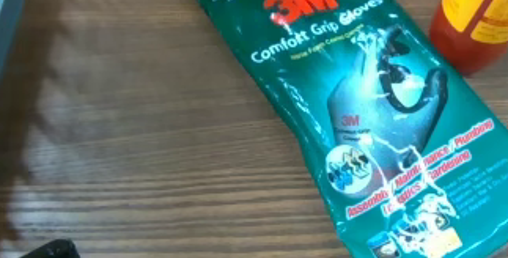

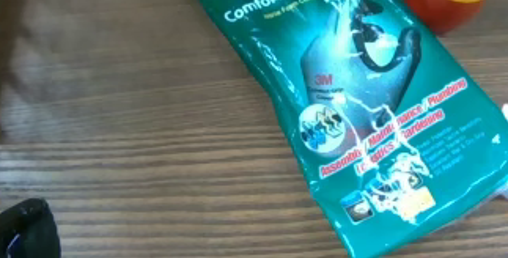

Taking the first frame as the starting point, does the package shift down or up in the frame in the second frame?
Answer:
up
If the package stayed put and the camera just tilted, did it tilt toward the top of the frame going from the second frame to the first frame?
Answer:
yes
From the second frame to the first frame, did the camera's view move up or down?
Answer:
up
